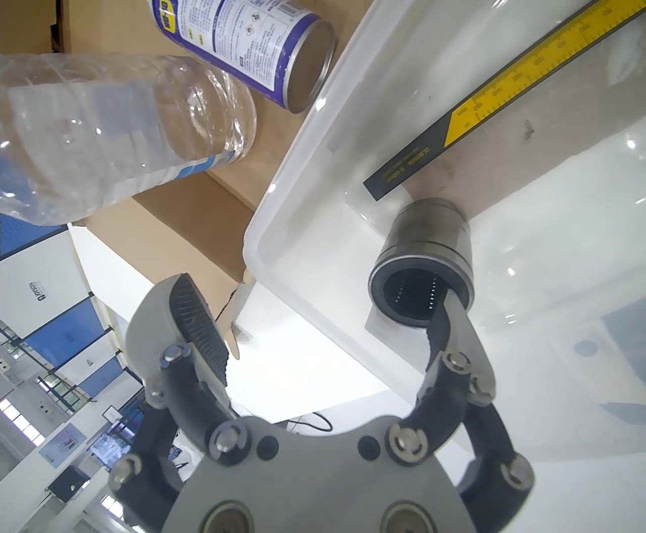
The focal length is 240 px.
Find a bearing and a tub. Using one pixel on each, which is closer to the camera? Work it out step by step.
Bearing: pixel (422, 253), depth: about 11.4 cm
Tub: pixel (304, 152), depth: about 7.8 cm
Comparison: 7.8 < 11.4
Answer: tub
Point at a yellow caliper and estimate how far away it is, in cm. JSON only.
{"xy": [504, 97], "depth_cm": 10.9}
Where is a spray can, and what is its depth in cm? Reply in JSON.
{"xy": [241, 45], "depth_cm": 10.8}
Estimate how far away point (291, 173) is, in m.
0.084
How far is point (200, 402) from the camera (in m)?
0.072
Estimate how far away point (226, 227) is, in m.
0.204
